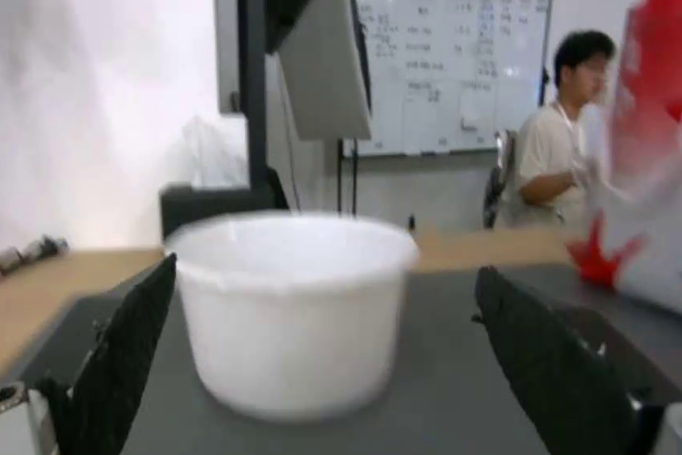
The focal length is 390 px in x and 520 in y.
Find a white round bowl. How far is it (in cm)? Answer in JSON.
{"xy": [293, 297], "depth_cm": 28.4}
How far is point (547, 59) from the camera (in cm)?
297.8
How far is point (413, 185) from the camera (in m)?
3.265
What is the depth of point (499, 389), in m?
0.352
